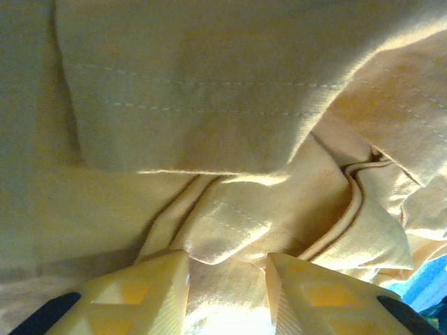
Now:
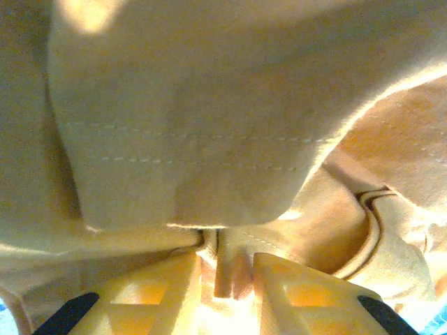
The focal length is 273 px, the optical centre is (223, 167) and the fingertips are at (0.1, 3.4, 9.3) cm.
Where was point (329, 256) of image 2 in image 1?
[315, 223]
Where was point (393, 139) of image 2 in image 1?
[382, 103]
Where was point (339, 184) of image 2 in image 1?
[324, 153]
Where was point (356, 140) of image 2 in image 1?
[348, 106]
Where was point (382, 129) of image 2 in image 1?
[372, 94]
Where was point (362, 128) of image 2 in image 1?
[353, 94]
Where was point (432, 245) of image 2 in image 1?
[407, 220]
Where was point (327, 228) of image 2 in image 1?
[311, 196]
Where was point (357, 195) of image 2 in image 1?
[342, 167]
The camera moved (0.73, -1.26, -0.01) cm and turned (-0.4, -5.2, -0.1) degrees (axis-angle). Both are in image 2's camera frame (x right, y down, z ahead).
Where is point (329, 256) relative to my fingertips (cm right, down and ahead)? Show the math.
Same point in image 1: (315, 223)
Lens distortion: small
Without the rotation = (315, 223) rotated by (0.4, 5.2, 0.1) degrees = (343, 223)
Parallax in y = 223 - 256 = -33 px
Pixels from centre = 223 - 167 = 56 px
Depth = (focal length × move down - pixels from centre × move ahead) / parallax = (273 × (-1.26) - 56 × (-0.01)) / (-33) = (-343.98 - (-0.56)) / (-33) = -343.42 / (-33) = 10.4 cm
Right of the camera = (x - centre x) × depth / focal length = (329 - 223) × 10.4 / 273 = 4.0 cm
Down from the camera = (y - centre y) × depth / focal length = (256 - 167) × 10.4 / 273 = 3.4 cm
Offset = (right, down, depth) - fingertips = (4.0, 3.4, 10.4) - (0.1, 3.4, 9.3) = (3.9, 0.0, 1.1) cm
Would the fingertips close on that exact spot? maybe
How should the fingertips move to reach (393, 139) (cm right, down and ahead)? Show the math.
Same point in image 1: (382, 103)
Lens distortion: small
Without the rotation = (382, 103) rotated by (0.4, 5.2, 0.1) degrees = (418, 97)
Parallax in y = 97 - 139 = -42 px
Pixels from centre = 97 - 167 = -70 px
Depth = (focal length × move down - pixels from centre × move ahead) / parallax = (273 × (-1.26) - (-70) × (-0.01)) / (-42) = (-343.98 - 0.7) / (-42) = -344.68 / (-42) = 8.2 cm
Right of the camera = (x - centre x) × depth / focal length = (393 - 223) × 8.2 / 273 = 5.1 cm
Down from the camera = (y - centre y) × depth / focal length = (139 - 167) × 8.2 / 273 = -0.8 cm
Offset = (right, down, depth) - fingertips = (5.1, -0.8, 8.2) - (0.1, 3.4, 9.3) = (5.0, -4.2, -1.1) cm
Would the fingertips close on that exact spot? no
